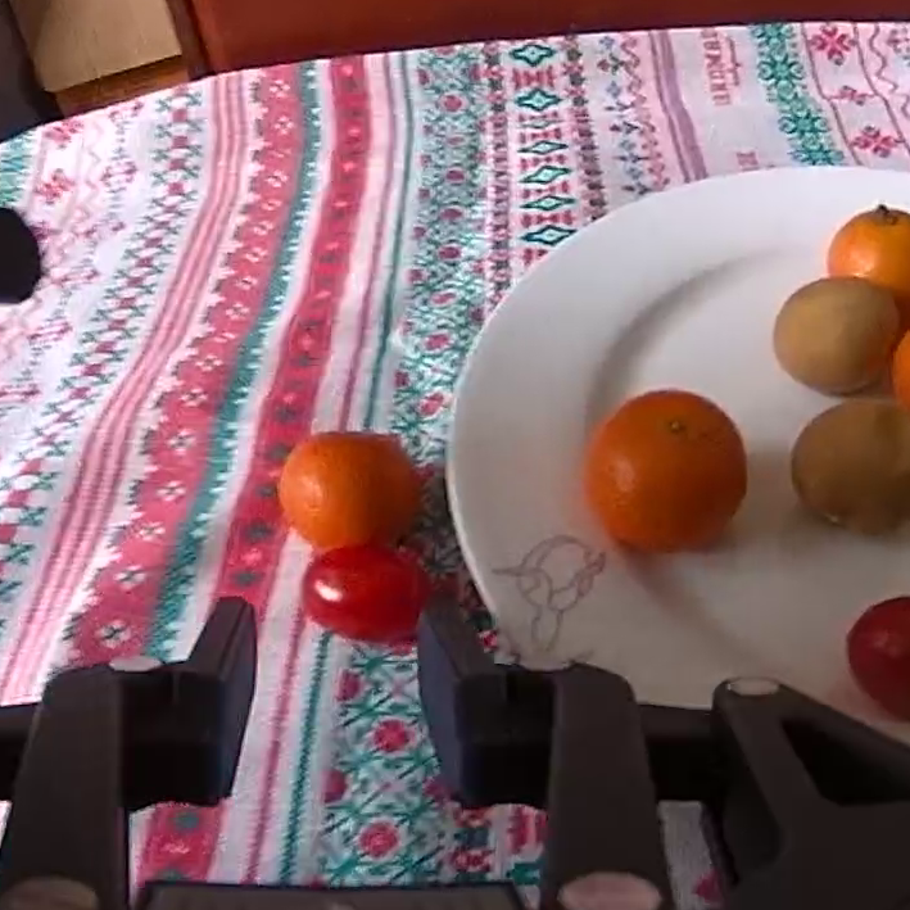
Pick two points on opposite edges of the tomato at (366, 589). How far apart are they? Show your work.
Physical size ≈ 1.8 cm
Endpoints: (362, 640), (370, 547)
Apparent size = √((370 − 362)² + (640 − 547)²) = 93 px
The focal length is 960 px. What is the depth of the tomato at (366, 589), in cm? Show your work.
Distance = focal length × physical size ÷ apparent size = 960 × 1.8 ÷ 93 = 18.6 cm
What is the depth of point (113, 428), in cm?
25.2
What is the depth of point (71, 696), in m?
0.087
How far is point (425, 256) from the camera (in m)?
0.282
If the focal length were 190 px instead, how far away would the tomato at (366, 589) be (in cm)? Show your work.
Distance = focal length × physical size ÷ apparent size = 190 × 1.8 ÷ 93 = 3.7 cm
